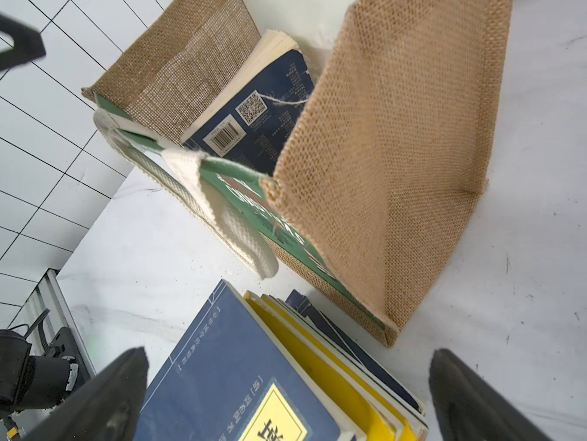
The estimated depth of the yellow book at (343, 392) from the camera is 17.4 cm.
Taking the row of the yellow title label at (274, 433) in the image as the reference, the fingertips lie above it.
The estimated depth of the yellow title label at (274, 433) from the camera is 15.5 cm.
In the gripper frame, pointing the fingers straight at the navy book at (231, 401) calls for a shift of 3.5 cm left and 9.3 cm down.
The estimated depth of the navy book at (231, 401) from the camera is 17.6 cm.
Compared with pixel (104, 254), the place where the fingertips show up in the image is lower.
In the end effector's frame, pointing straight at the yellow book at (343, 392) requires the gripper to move down.
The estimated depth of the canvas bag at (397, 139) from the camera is 17.8 cm.
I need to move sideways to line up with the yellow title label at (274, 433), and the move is 0.8 cm left.
